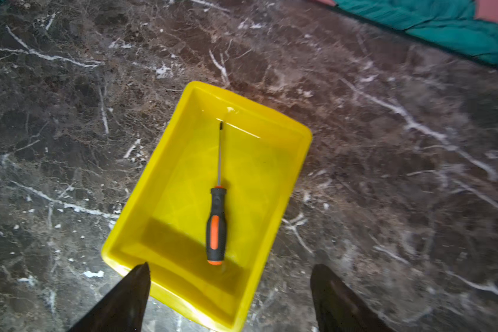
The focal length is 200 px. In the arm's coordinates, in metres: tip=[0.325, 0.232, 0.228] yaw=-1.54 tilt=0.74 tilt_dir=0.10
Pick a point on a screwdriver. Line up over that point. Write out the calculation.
Screwdriver: at (216, 230)
Going straight down, the gripper lands at: (235, 236)
Offset right in the image: about -0.025 m
Offset up in the image: about 0.010 m
Image right, in the arm's axes = (cos(yaw), sin(yaw)) = (cos(-1.54), sin(-1.54)) = (0.031, -1.000)
Image up, in the arm's axes = (-sin(yaw), cos(yaw)) = (1.000, 0.031)
Move = offset right * image right + offset up * image up = -0.025 * (0.031, -1.000) + 0.010 * (1.000, 0.031) = (0.009, 0.025) m
Target = tip + move = (0.325, 0.232) + (0.009, 0.025) = (0.334, 0.257) m
Length of the move = sqrt(0.009^2 + 0.025^2) = 0.027 m
Lined up before moving (within 0.02 m)? 0.027 >= 0.02, so no
